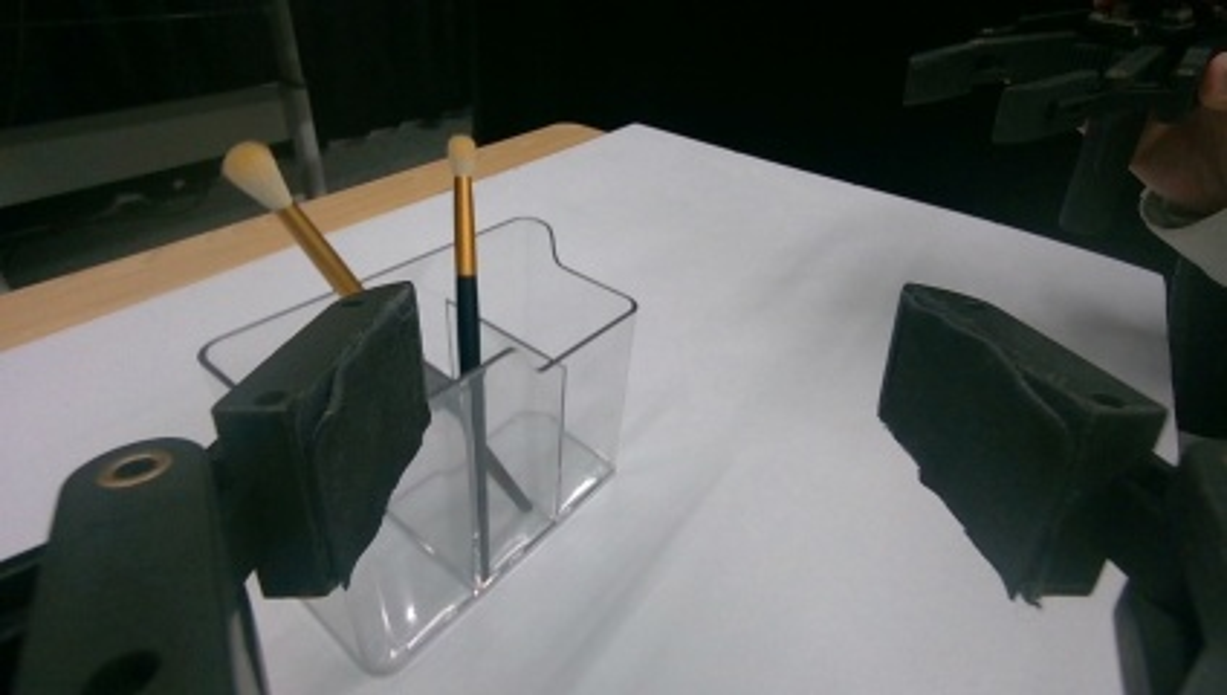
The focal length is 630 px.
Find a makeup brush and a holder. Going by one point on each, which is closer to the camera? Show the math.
Makeup brush: pixel (250, 166), depth ≈ 16.5 cm
Holder: pixel (513, 461), depth ≈ 20.3 cm
Depths: 16.5 < 20.3
Closer: makeup brush
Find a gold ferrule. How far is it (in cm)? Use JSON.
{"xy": [334, 270], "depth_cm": 18.7}
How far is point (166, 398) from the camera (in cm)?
29.6
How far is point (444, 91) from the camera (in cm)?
256.8
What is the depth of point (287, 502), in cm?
7.0
